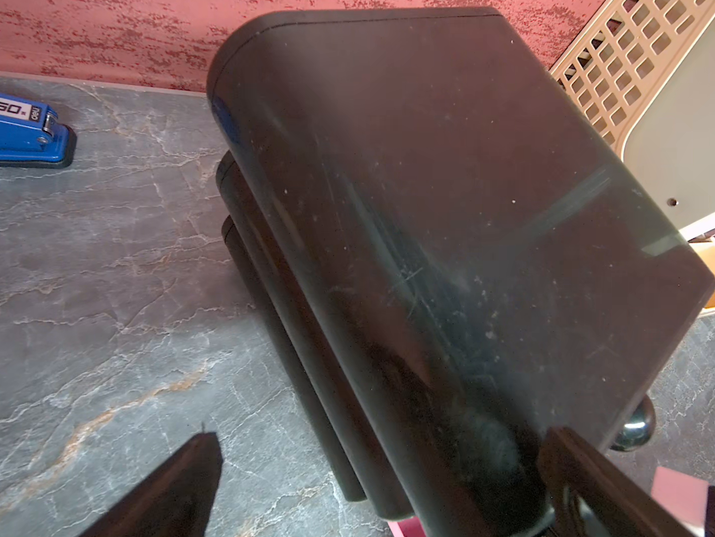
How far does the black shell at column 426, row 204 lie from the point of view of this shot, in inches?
4.9 inches.
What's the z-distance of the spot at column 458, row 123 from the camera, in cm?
14.8 centimetres.
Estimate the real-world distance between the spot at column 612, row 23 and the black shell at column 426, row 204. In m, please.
0.431 metres.
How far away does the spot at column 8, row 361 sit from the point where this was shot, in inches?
8.9 inches.
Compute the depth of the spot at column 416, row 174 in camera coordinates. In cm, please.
12.9 centimetres.
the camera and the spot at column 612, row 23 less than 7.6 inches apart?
No.
